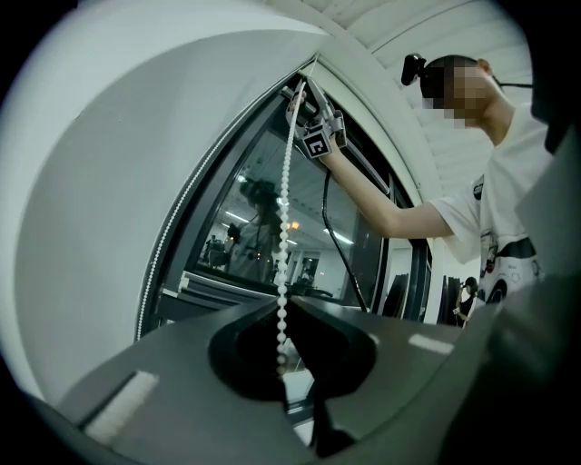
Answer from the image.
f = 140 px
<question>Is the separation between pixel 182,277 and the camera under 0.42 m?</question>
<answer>yes</answer>
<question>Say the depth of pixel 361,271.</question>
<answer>around 0.551 m</answer>
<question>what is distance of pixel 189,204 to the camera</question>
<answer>around 0.222 m</answer>
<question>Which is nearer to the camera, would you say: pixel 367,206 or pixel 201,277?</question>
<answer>pixel 201,277</answer>
